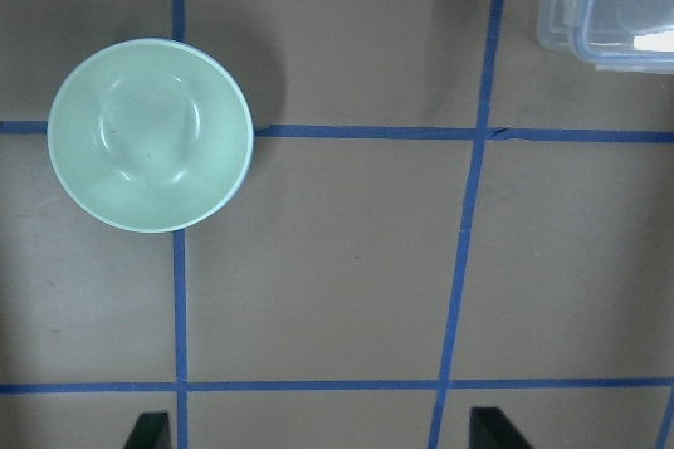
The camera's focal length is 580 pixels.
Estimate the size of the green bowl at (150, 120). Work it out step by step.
Real span ≈ 13.7 cm
Opposite edges: (48, 135), (253, 135)
Span in pixels = 253 − 48 = 205 px
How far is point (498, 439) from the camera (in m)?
0.13
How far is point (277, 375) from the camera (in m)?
0.54
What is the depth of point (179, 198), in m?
0.45
